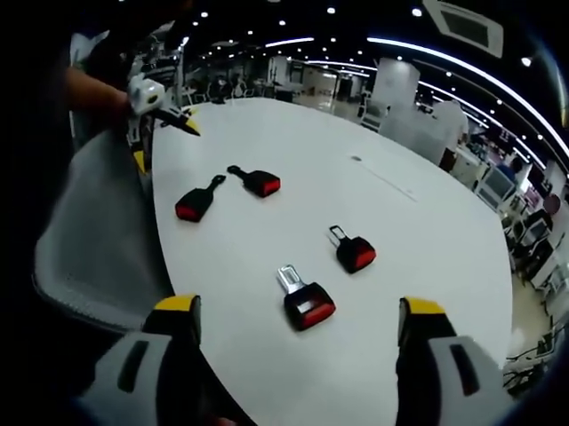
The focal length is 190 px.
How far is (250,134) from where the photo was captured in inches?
26.78

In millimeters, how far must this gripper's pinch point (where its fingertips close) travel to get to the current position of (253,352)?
110

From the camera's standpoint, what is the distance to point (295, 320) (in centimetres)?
19.3

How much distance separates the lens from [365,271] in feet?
0.892

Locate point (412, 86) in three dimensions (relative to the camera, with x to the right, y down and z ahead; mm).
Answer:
(2842, -3057, 2847)

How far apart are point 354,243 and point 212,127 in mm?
798

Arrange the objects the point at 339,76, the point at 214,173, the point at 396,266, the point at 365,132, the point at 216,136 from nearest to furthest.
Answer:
the point at 396,266 → the point at 214,173 → the point at 216,136 → the point at 365,132 → the point at 339,76

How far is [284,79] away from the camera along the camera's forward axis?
4.333 meters

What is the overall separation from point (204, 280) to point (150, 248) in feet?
0.427

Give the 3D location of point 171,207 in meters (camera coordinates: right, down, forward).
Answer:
(-0.240, -0.022, 0.324)

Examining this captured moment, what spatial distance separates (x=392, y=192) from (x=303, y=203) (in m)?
0.284

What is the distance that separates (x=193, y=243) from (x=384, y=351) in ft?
1.055

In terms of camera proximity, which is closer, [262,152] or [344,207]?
[344,207]

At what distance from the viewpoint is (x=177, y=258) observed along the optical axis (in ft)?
0.803

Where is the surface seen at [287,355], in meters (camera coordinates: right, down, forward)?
(-0.003, 0.156, 0.171)

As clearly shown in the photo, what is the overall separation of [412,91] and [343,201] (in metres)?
4.702

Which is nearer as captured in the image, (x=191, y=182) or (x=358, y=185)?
(x=191, y=182)

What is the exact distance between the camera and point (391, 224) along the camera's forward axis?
0.367 meters

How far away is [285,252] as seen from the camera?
0.929ft

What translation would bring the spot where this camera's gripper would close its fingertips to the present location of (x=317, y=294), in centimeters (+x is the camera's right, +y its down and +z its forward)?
(2.8, 2.9, 8.3)

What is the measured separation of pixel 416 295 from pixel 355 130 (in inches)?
37.83

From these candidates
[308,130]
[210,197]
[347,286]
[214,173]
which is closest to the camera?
[347,286]

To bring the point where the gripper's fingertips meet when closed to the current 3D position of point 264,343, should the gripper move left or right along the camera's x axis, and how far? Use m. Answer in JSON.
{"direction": "left", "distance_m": 0.034}

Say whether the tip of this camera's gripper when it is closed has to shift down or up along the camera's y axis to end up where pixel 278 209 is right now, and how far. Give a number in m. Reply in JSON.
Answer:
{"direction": "up", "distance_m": 0.077}

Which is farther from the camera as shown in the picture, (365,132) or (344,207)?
(365,132)

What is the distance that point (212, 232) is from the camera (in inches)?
11.58

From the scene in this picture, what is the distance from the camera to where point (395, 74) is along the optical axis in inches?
117.42
